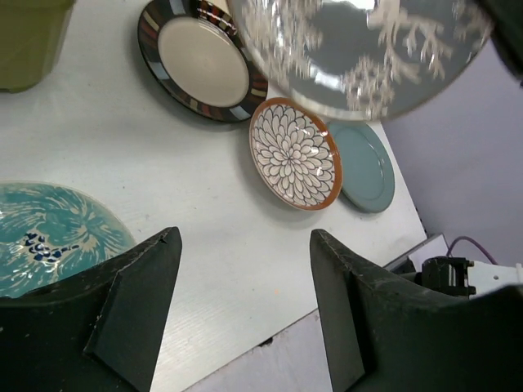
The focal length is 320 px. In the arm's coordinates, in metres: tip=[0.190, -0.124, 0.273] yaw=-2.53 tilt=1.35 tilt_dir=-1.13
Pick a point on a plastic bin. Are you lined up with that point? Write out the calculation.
Plastic bin: pixel (33, 24)
Spot straight below the gripper: (108, 292)
Error right in the image: about -0.122 m
Error up in the image: about 0.193 m
Image right, in the arm's axes = (cos(yaw), sin(yaw)) = (cos(-2.53), sin(-2.53)) = (-0.819, -0.574)
Image up, in the arm's axes = (-sin(yaw), cos(yaw)) = (0.574, -0.819)
Move = error right * image right + error up * image up = -0.122 * (-0.819, -0.574) + 0.193 * (0.574, -0.819) = (0.211, -0.088) m
Goal = tip + move = (0.190, -0.124) + (0.211, -0.088) = (0.401, -0.212) m
Distance to move = sqrt(0.211^2 + (-0.088)^2) = 0.229 m
Lined up (within 0.02 m)? 0.229 >= 0.02, so no
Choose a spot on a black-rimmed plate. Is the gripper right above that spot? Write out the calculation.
Black-rimmed plate: pixel (194, 53)
Spot straight below the gripper: (108, 292)
Error right in the image: about 0.057 m
Error up in the image: about 0.365 m
Image right, in the arm's axes = (cos(yaw), sin(yaw)) = (cos(-2.53), sin(-2.53)) = (-0.819, -0.574)
Image up, in the arm's axes = (-sin(yaw), cos(yaw)) = (0.574, -0.819)
Move = error right * image right + error up * image up = 0.057 * (-0.819, -0.574) + 0.365 * (0.574, -0.819) = (0.163, -0.332) m
Goal = tip + move = (0.190, -0.124) + (0.163, -0.332) = (0.353, -0.456) m
Distance to move = sqrt(0.163^2 + (-0.332)^2) = 0.370 m
Lined up (within 0.02 m)? 0.370 >= 0.02, so no
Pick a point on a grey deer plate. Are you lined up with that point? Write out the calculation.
Grey deer plate: pixel (353, 60)
Spot straight below the gripper: (108, 292)
Error right in the image: about 0.084 m
Error up in the image: about 0.148 m
Image right, in the arm's axes = (cos(yaw), sin(yaw)) = (cos(-2.53), sin(-2.53)) = (-0.819, -0.574)
Image up, in the arm's axes = (-sin(yaw), cos(yaw)) = (0.574, -0.819)
Move = error right * image right + error up * image up = 0.084 * (-0.819, -0.574) + 0.148 * (0.574, -0.819) = (0.016, -0.169) m
Goal = tip + move = (0.190, -0.124) + (0.016, -0.169) = (0.206, -0.293) m
Distance to move = sqrt(0.016^2 + (-0.169)^2) = 0.170 m
Lined up (within 0.02 m)? 0.170 >= 0.02, so no
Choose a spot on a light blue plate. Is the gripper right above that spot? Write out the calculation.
Light blue plate: pixel (57, 232)
Spot straight below the gripper: (108, 292)
Error right in the image: about -0.062 m
Error up in the image: about 0.052 m
Image right, in the arm's axes = (cos(yaw), sin(yaw)) = (cos(-2.53), sin(-2.53)) = (-0.819, -0.574)
Image up, in the arm's axes = (-sin(yaw), cos(yaw)) = (0.574, -0.819)
Move = error right * image right + error up * image up = -0.062 * (-0.819, -0.574) + 0.052 * (0.574, -0.819) = (0.081, -0.007) m
Goal = tip + move = (0.190, -0.124) + (0.081, -0.007) = (0.271, -0.131) m
Distance to move = sqrt(0.081^2 + (-0.007)^2) = 0.081 m
Lined up (within 0.02 m)? 0.081 >= 0.02, so no
